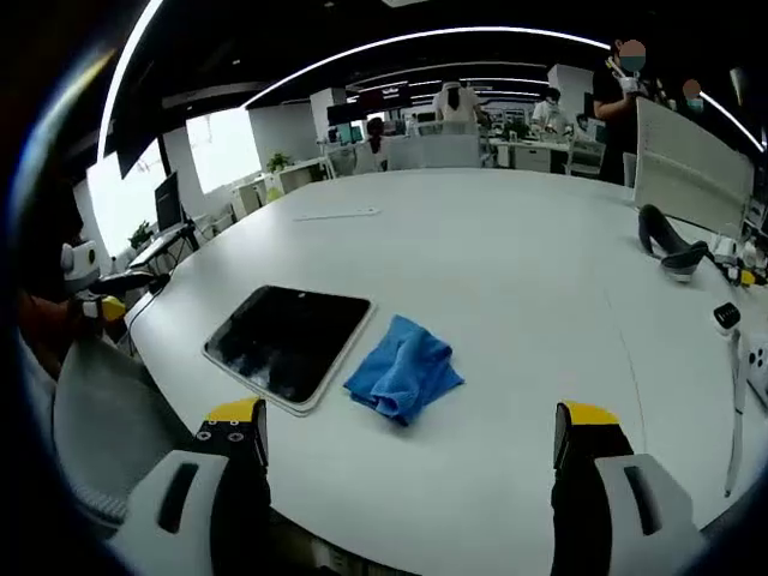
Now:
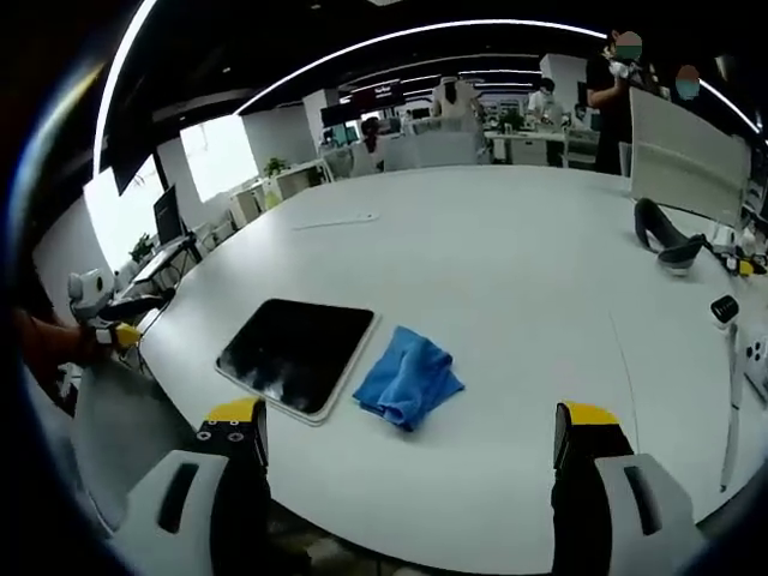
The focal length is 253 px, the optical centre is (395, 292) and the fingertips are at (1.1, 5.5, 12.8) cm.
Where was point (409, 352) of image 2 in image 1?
[406, 342]
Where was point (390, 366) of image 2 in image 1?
[385, 356]
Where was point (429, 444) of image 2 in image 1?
[424, 440]
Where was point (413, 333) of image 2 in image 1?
[411, 322]
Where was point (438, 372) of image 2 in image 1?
[436, 364]
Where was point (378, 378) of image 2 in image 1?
[372, 368]
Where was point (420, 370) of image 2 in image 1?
[417, 361]
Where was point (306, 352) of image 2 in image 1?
[298, 339]
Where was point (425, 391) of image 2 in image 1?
[422, 383]
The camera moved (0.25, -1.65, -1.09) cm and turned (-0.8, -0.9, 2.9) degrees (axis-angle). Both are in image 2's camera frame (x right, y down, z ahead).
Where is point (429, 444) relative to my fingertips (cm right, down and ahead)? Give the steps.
Match in image 1: (424, 440)
Lens distortion: too large to triangulate
Depth by eye ≈ 18.7 cm
Right of the camera ≈ 2.8 cm
Down from the camera ≈ 13.1 cm
From the fingertips = (right, down, depth) − fingertips = (2.8, 13.1, 18.7) − (1.1, 5.5, 12.8) = (1.7, 7.6, 5.9) cm
Between the fingers? no
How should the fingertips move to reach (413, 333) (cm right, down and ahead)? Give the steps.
Match in image 1: (411, 322)
Lens distortion: small
Without the rotation = (411, 322) rotated by (0.8, 0.9, -2.9) degrees = (416, 318)
Parallax in y = 318 − 333 = -15 px
Pixels from centre = 318 − 292 = 26 px
Depth = (focal length × move down − pixels from centre × move ahead) ÷ parallax = (253 × (-1.65) − 26 × (-1.09)) ÷ (-15) = (-417.45 − (-28.34)) ÷ (-15) = -389.11 ÷ (-15) = 25.9 cm
Right of the camera = (x − centre x) × depth ÷ focal length = (413 − 395) × 25.9 ÷ 253 = 1.8 cm
Down from the camera = (y − centre y) × depth ÷ focal length = (333 − 292) × 25.9 ÷ 253 = 4.2 cm
From the fingertips = (right, down, depth) − fingertips = (1.8, 4.2, 25.9) − (1.1, 5.5, 12.8) = (0.7, -1.3, 13.1) cm
Between the fingers? no
